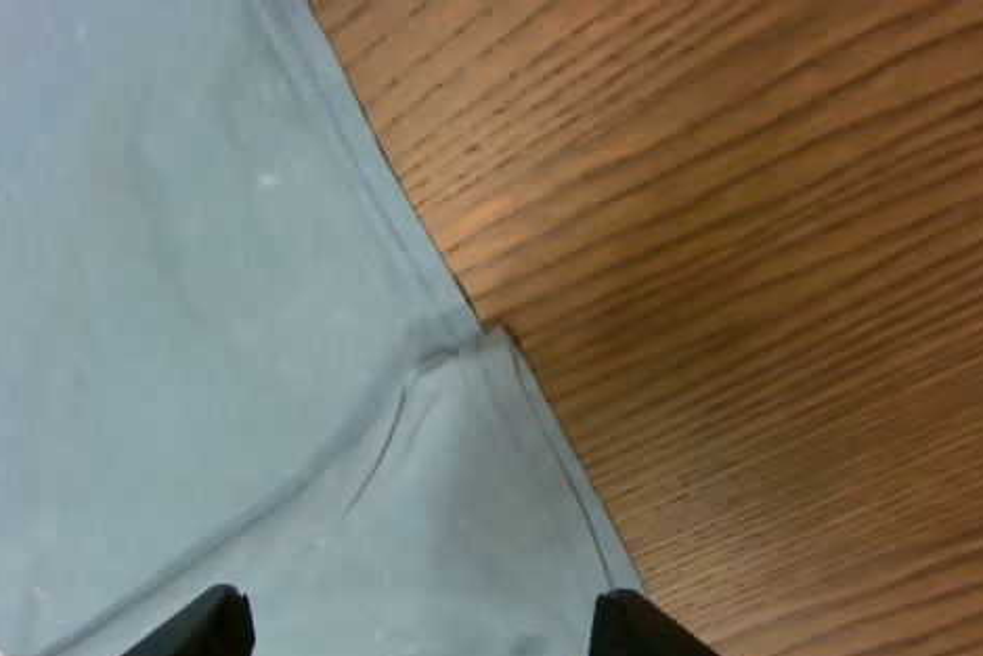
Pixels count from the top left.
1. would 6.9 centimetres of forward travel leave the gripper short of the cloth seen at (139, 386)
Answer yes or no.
Yes
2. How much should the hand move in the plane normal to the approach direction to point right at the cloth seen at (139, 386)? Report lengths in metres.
Move the gripper 0.102 metres to the left and 0.034 metres down.
